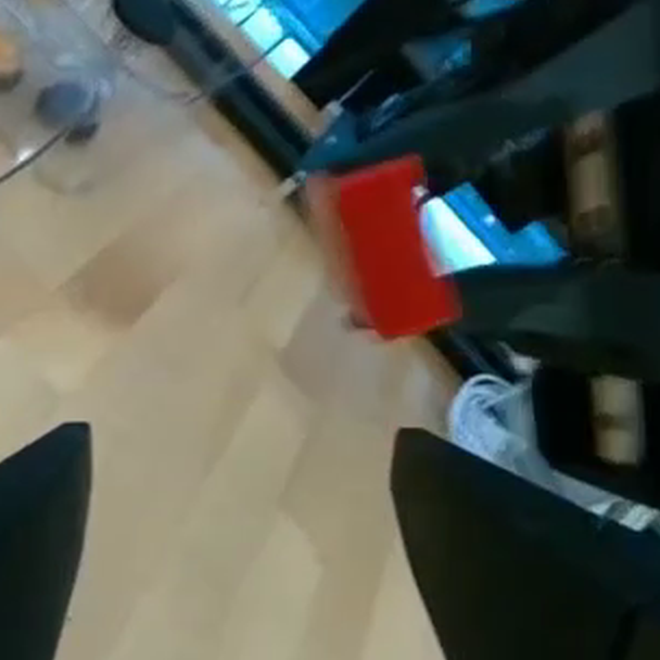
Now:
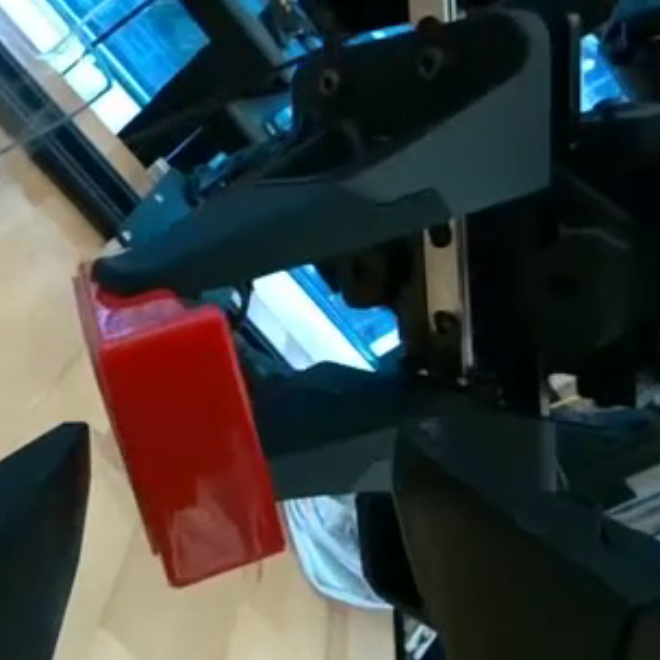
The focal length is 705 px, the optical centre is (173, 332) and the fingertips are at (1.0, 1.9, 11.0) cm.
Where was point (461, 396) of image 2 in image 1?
[612, 265]
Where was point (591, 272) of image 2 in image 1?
out of view
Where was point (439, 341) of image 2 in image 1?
[585, 236]
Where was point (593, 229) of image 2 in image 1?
out of view
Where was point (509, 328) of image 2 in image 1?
[639, 215]
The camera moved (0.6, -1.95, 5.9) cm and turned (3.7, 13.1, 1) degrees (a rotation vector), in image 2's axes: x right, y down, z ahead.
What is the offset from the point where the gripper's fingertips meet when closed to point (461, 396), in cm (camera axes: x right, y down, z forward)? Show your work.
In image 1: (612, 265)
Lens distortion: small
Corrected for the turn = (612, 265) rotated by (-3.7, -13.1, -1) degrees = (411, 310)
Parallax in y = 310 - 396 = -86 px
Pixels from centre = 310 - 332 = -22 px
Depth = (focal length * move down - pixels from centre * move ahead) / parallax = (705 * (-1.95) - (-22) * 5.9) / (-86) = (-1374.75 - (-129.8)) / (-86) = -1244.95 / (-86) = 14.5 cm
Right of the camera = (x - centre x) * depth / focal length = (461 - 173) * 14.5 / 705 = 5.9 cm
Down from the camera = (y - centre y) * depth / focal length = (396 - 332) * 14.5 / 705 = 1.3 cm
Offset = (right, down, depth) - fingertips = (5.9, 1.3, 14.5) - (1.0, 1.9, 11.0) = (4.9, -0.6, 3.5) cm
Between the fingers? no
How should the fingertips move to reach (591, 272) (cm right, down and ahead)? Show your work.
In image 1: out of view, so can't triangulate
Depth ≈ 13.5 cm
Right of the camera = (x - centre x) * depth / focal length = (591 - 173) * 13.5 / 705 = 8.0 cm
Down from the camera = (y - centre y) * depth / focal length = (272 - 332) * 13.5 / 705 = -1.1 cm
Offset = (right, down, depth) - fingertips = (8.0, -1.1, 13.5) - (1.0, 1.9, 11.0) = (7.0, -3.0, 2.5) cm
Between the fingers? no
